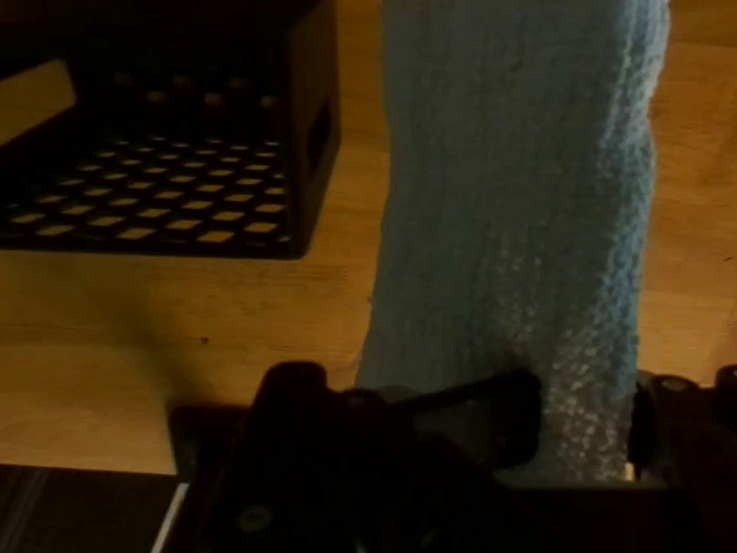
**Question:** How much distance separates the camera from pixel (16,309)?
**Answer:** 414 mm

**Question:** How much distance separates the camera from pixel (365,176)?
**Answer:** 337 mm

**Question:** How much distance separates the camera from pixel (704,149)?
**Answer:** 309 mm

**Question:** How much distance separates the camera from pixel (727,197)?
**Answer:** 324 mm

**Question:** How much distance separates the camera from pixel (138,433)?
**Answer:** 477 mm

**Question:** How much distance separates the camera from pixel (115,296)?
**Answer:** 403 mm

